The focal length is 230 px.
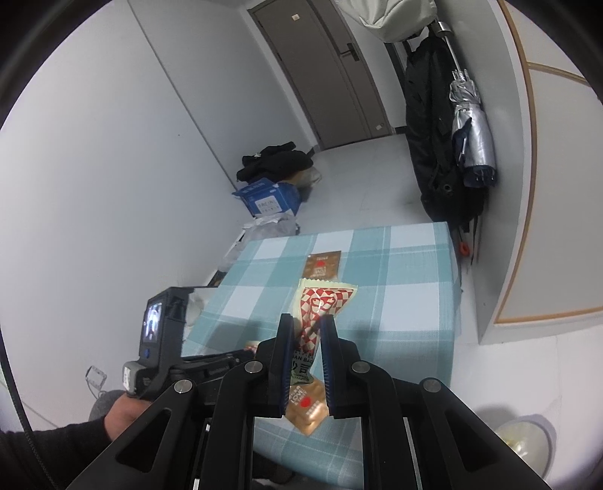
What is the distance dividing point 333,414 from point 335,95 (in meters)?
2.552

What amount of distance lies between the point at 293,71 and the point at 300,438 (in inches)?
106.71

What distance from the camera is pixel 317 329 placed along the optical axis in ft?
0.421

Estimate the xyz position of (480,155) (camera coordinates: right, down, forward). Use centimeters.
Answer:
(29.0, -17.9, 27.8)

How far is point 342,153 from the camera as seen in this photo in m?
2.071

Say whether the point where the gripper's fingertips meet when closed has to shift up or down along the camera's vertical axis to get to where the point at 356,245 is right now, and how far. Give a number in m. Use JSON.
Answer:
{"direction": "up", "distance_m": 0.064}

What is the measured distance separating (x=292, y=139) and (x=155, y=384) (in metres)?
2.333

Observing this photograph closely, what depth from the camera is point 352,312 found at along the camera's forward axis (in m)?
0.301

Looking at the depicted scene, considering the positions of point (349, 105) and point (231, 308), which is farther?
point (349, 105)

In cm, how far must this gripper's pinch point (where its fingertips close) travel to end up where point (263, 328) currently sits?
23.7

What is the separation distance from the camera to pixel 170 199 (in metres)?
1.005

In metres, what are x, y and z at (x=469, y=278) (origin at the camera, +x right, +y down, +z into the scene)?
(0.566, 0.058, 0.669)

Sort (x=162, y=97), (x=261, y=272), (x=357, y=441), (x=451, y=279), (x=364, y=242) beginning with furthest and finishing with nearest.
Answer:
(x=162, y=97) → (x=261, y=272) → (x=364, y=242) → (x=451, y=279) → (x=357, y=441)

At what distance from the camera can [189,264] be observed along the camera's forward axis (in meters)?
1.101

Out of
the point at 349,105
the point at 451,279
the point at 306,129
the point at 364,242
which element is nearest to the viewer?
the point at 451,279

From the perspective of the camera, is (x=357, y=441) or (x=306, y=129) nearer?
(x=357, y=441)

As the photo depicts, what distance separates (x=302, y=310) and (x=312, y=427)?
0.555ft

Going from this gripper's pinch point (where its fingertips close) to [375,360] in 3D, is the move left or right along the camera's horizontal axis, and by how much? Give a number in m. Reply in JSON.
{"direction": "right", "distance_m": 0.075}

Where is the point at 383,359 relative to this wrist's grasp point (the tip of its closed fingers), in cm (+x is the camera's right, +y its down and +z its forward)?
(8.4, 7.2, 10.6)

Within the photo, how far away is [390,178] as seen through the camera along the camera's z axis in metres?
1.367

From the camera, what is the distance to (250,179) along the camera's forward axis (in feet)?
4.323

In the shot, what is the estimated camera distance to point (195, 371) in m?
0.186

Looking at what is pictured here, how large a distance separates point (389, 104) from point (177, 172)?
78.18 inches

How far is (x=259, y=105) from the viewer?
1643 millimetres

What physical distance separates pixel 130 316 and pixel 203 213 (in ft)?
2.240

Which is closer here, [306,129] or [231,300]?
[231,300]

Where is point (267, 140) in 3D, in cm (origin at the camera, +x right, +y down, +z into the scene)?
(-33.0, -100.8, 172.3)
